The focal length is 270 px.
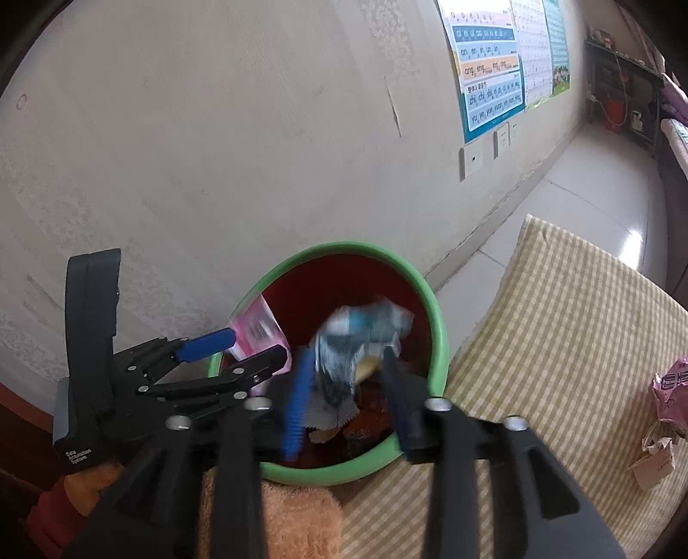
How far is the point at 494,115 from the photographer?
0.498 meters

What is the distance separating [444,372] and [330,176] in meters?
0.322

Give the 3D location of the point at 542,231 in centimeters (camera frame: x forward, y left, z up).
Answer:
(24.7, -23.8, 7.1)

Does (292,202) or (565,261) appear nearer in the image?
(565,261)

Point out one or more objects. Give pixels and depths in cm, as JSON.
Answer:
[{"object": "checked cloth", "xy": [559, 327], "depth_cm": 18.7}]

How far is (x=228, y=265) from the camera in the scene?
368 mm

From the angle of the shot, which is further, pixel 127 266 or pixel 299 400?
pixel 127 266

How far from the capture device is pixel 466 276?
0.767 metres

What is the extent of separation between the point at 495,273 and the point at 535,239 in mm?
554

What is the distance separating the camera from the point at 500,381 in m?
0.186

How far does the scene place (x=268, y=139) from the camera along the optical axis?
0.294 metres

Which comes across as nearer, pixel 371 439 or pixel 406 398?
pixel 406 398

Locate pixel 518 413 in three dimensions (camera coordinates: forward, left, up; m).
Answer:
(0.165, -0.142, -0.100)

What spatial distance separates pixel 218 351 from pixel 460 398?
0.211 meters

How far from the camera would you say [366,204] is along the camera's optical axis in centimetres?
45.4

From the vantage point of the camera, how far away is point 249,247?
14.63 inches

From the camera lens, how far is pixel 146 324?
12.96 inches

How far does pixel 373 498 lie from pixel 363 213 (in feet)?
1.403
